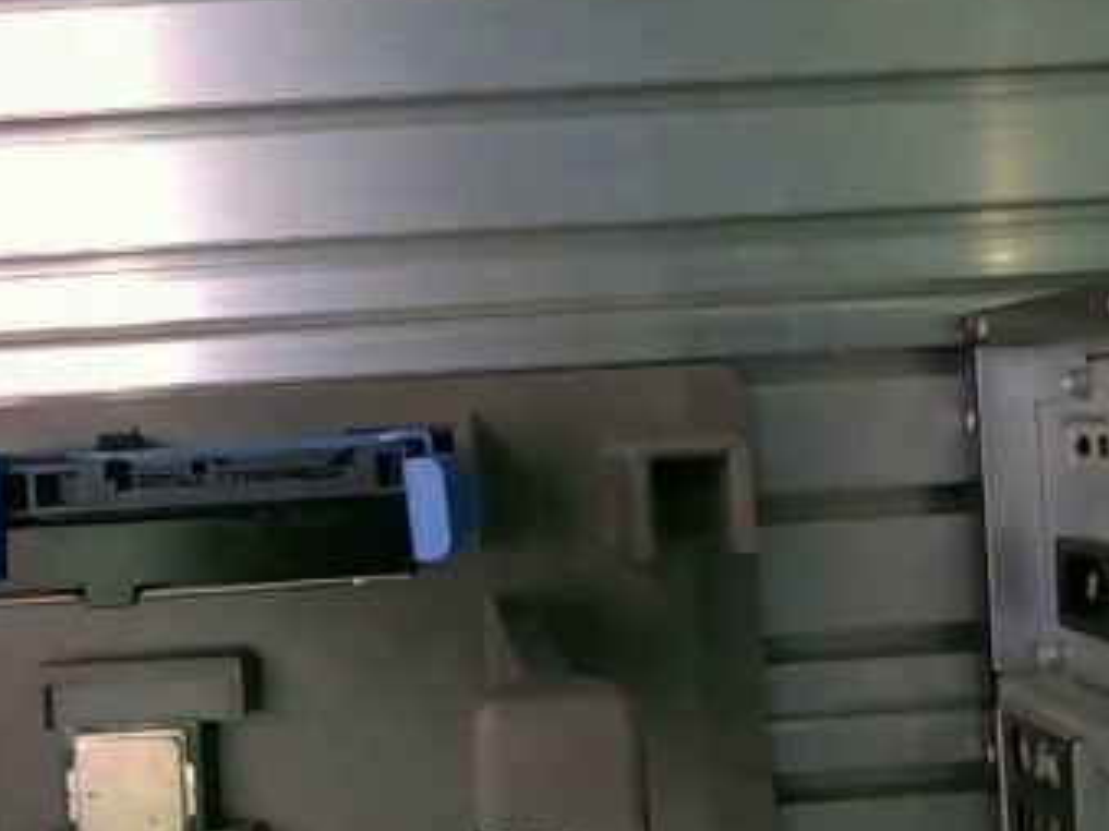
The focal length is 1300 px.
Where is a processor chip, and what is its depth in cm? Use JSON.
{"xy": [135, 777], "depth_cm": 34.3}
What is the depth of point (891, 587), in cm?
36.7
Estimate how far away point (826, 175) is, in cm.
37.1
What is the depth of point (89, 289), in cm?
36.8
